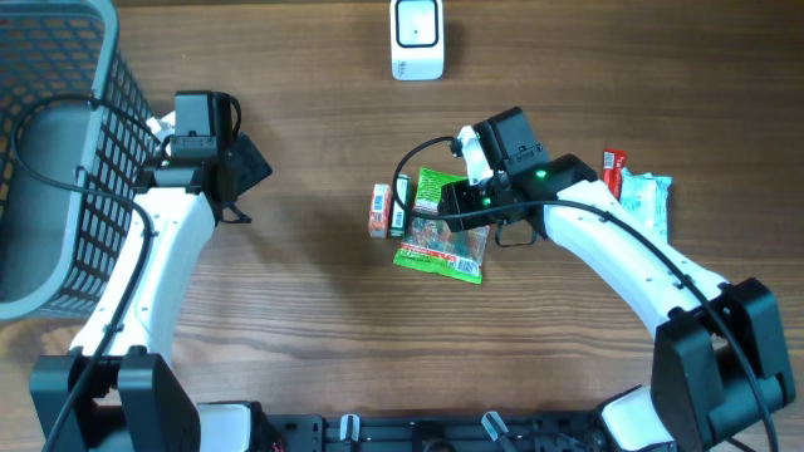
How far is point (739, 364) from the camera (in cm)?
45.6
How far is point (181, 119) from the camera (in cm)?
61.1
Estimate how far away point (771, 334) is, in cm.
43.3
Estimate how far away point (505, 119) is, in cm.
64.0
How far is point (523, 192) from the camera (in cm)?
60.3
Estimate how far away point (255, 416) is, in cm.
70.2
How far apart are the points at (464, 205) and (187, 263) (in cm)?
36.3
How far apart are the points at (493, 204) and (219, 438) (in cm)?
41.1
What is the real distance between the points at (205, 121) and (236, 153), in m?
0.133
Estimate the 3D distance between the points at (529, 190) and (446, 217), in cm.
23.5
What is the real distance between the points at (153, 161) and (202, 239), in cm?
9.6
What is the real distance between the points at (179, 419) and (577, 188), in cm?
41.4
